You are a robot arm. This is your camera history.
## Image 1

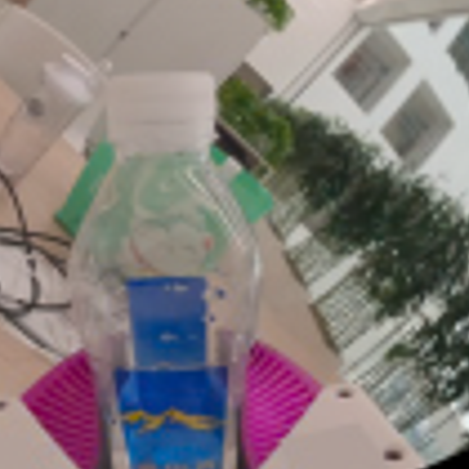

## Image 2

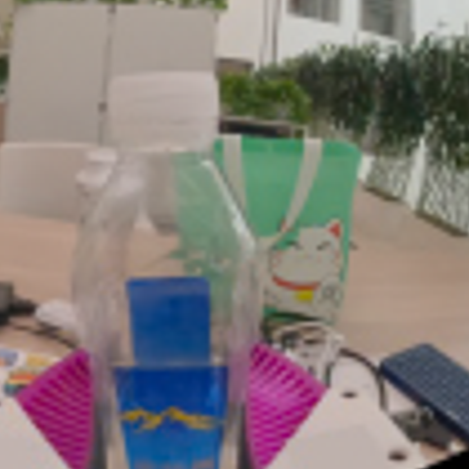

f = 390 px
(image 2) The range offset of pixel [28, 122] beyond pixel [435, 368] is 2.09 m.
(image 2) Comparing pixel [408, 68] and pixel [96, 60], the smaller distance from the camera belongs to pixel [96, 60].
